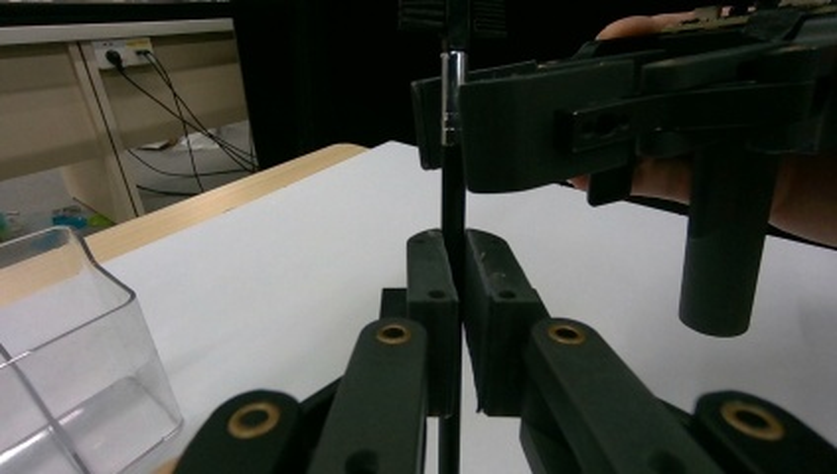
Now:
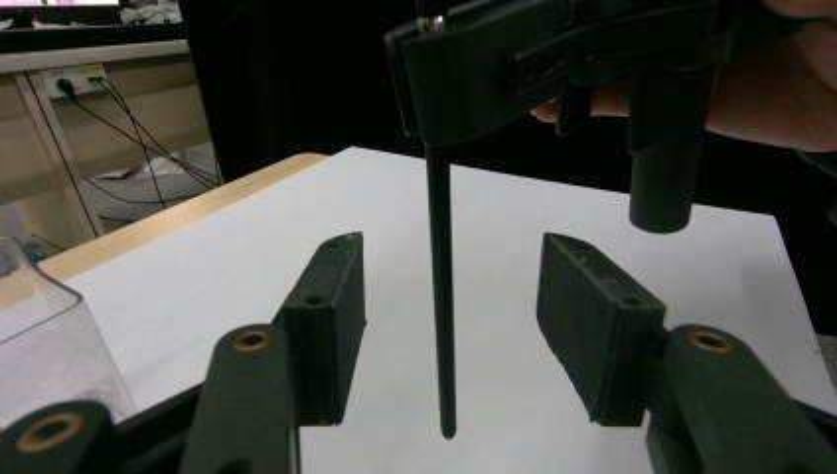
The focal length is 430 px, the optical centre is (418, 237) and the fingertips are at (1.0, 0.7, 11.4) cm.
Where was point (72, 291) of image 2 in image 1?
[125, 286]
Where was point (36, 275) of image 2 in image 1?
[91, 266]
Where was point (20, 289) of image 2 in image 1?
[68, 263]
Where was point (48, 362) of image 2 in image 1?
[100, 356]
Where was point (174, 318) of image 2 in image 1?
[213, 308]
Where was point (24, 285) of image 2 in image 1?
[72, 260]
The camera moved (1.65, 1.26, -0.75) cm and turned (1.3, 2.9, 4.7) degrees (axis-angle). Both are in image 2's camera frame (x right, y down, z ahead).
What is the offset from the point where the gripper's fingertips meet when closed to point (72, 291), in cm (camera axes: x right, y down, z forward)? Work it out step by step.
Match in image 1: (125, 286)
Lens distortion: small
Corrected for the turn = (125, 286) rotated by (-1.3, -2.9, -4.7) degrees = (97, 324)
Shift in y = 324 - 291 = 33 px
Pixels from centre = 324 - 237 = 87 px
Depth = (focal length * move down - pixels from centre * move ahead) / shift = (430 * 1.26 - 87 * (-0.75)) / 33 = (541.8 - (-65.25)) / 33 = 607.05 / 33 = 18.4 cm
Right of the camera: about -15.0 cm
Down from the camera: about 2.3 cm
Offset = (right, down, depth) - fingertips = (-15.0, 2.3, 18.4) - (1.0, 0.7, 11.4) = (-16.0, 1.6, 7.0) cm
Between the fingers? no
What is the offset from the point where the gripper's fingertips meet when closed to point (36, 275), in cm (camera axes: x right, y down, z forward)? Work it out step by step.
Match in image 1: (91, 266)
Lens distortion: small
Corrected for the turn = (91, 266) rotated by (-1.3, -2.9, -4.7) degrees = (58, 306)
Shift in y = 306 - 275 = 31 px
Pixels from centre = 306 - 237 = 69 px
Depth = (focal length * move down - pixels from centre * move ahead) / shift = (430 * 1.26 - 69 * (-0.75)) / 31 = (541.8 - (-51.75)) / 31 = 593.55 / 31 = 19.1 cm
Right of the camera: about -17.2 cm
Down from the camera: about 1.7 cm
Offset = (right, down, depth) - fingertips = (-17.2, 1.7, 19.1) - (1.0, 0.7, 11.4) = (-18.2, 1.0, 7.7) cm
Between the fingers? no
